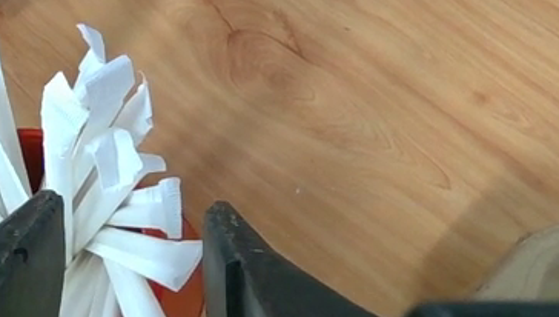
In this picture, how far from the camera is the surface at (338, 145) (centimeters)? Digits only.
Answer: 38.7
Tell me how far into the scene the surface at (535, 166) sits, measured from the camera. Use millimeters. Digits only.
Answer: 385
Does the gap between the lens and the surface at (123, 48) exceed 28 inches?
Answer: No
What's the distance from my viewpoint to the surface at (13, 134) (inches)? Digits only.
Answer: 8.6
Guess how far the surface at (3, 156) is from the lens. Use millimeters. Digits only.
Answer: 216
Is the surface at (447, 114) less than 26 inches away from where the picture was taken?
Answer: Yes
